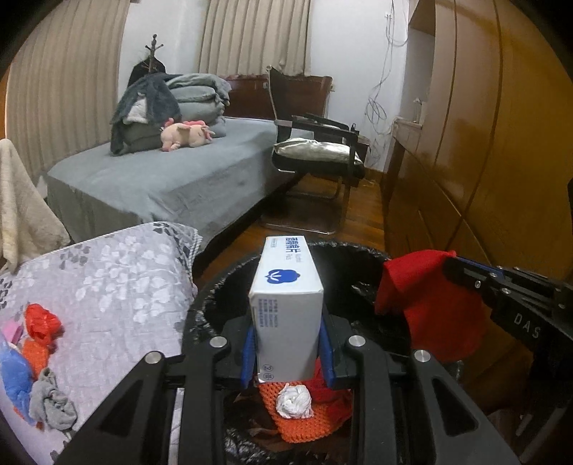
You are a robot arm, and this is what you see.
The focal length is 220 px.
Q1. Estimate the camera's range to the crumpled white paper ball at 294,401. Answer in a sentence.
A1. I'd say 25.9 cm.

Q2. Which one is less deep in the scene, the black-lined trash bin at 361,250 or the white-and-blue carton at 287,307? Tell me briefly.
A2. Looks like the white-and-blue carton.

Q3. Which one is closer up, the floral tablecloth at 107,272 or pixel 352,127? Tell me briefly.
A3. The floral tablecloth at 107,272, it seems.

Q4. If I'm looking through this camera, how far away is pixel 248,244? Tell me briefly.
A4. 115.3 cm from the camera.

